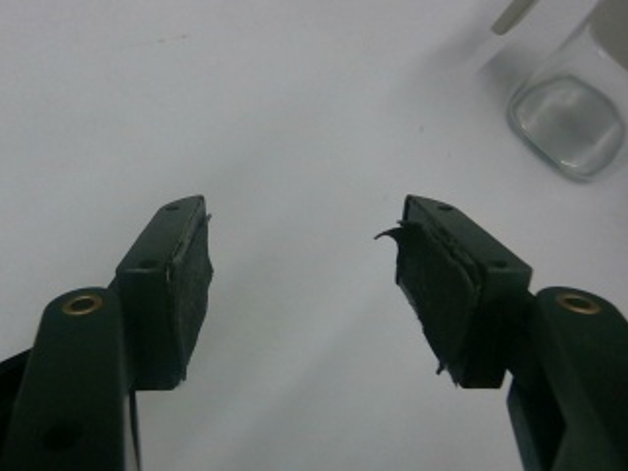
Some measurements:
point (314, 99) depth value: 0.25 meters
jar pixel: (583, 103)
point (260, 28) camera range: 0.27 meters
